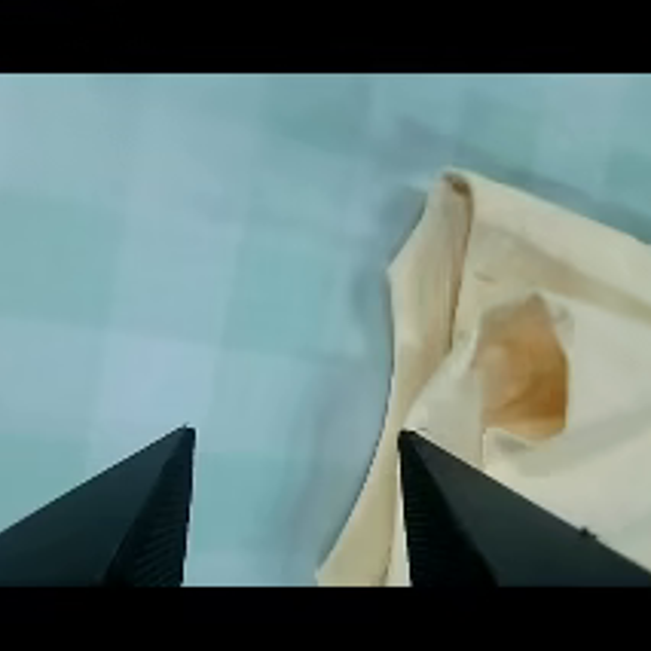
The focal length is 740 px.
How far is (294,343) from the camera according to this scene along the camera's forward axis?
26.9 cm

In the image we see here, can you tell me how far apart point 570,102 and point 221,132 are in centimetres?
15.2

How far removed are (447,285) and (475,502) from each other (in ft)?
0.66

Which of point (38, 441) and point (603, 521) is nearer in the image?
point (38, 441)

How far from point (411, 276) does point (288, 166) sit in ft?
0.20

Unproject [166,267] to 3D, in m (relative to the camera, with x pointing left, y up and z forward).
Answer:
(0.053, 0.019, 0.245)

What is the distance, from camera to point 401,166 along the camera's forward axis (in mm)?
276

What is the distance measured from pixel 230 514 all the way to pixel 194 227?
10.6 centimetres

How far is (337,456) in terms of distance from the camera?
0.934 feet

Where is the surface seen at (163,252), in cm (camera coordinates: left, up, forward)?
(5.4, 2.4, 24.4)

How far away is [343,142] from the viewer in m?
0.27

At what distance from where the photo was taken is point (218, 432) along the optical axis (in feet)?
0.86

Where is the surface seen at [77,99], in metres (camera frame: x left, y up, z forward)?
(0.076, 0.070, 0.226)

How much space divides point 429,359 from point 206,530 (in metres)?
0.11

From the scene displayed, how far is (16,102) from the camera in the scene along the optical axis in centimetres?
21.9

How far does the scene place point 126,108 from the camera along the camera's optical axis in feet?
0.76

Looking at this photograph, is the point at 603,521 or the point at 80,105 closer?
the point at 80,105

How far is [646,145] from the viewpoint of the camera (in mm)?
329

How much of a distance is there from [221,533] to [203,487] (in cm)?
2.0

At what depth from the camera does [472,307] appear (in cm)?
28.6
